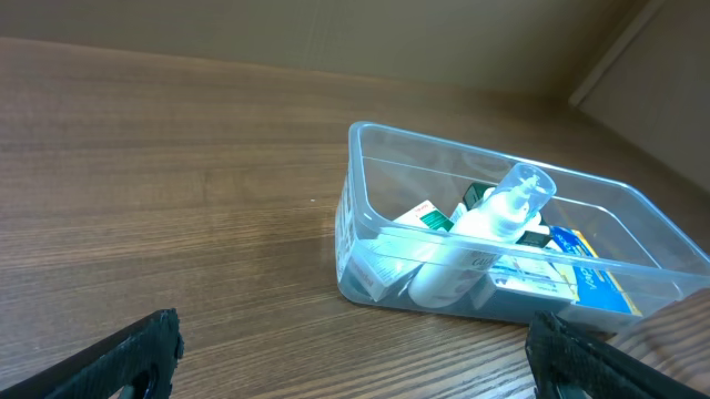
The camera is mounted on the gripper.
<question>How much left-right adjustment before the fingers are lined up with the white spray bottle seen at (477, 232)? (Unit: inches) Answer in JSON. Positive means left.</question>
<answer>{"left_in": -3.5}</answer>
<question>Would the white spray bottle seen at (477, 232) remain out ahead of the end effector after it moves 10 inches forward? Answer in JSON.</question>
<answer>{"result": false}</answer>
